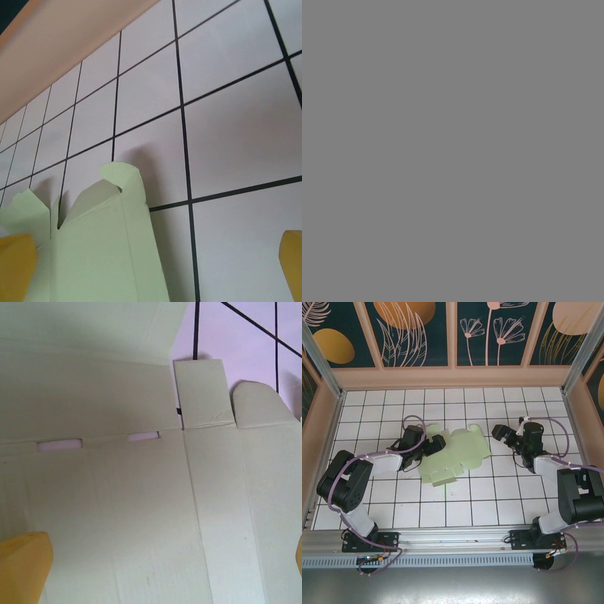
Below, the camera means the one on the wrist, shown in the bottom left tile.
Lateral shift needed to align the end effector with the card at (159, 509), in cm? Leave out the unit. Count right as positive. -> -0.8
